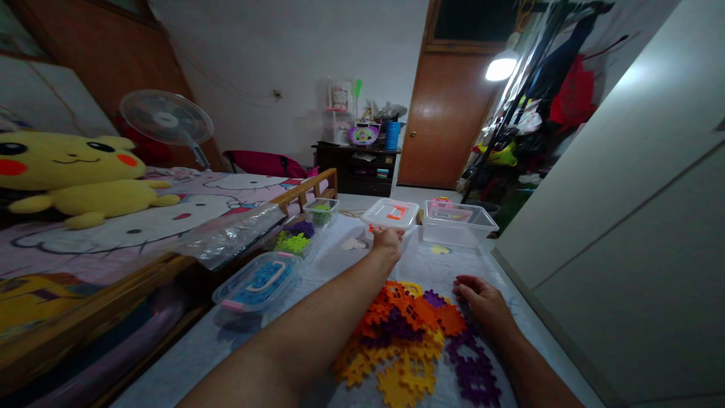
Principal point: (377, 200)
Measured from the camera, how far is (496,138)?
1.138 m

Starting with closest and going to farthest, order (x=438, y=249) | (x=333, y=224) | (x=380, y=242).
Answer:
(x=380, y=242), (x=438, y=249), (x=333, y=224)

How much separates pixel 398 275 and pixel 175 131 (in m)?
1.883

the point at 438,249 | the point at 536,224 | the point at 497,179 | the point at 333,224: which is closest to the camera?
the point at 438,249

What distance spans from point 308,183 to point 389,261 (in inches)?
25.98

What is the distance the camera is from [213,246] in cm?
38.4

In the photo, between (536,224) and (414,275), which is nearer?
(414,275)

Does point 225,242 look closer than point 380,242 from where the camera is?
No

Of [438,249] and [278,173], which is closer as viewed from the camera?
[438,249]

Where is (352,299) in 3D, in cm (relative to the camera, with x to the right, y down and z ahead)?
(-3.3, 17.2, 23.0)

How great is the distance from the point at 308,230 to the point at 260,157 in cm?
106.2

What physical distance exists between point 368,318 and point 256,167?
1.469m

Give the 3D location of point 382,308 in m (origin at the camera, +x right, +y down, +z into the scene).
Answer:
(0.008, 0.235, 0.288)

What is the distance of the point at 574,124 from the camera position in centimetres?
128.1

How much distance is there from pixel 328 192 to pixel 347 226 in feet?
1.984

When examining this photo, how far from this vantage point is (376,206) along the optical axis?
1.921ft

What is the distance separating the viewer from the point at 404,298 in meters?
0.323

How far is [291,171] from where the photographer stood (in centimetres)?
132.2

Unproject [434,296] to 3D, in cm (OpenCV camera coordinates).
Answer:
(11.9, 26.8, 36.9)

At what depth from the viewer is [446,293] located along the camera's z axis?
1.273ft

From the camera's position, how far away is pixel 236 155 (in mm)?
1282

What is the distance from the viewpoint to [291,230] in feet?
1.733

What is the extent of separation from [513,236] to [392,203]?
36.21 inches
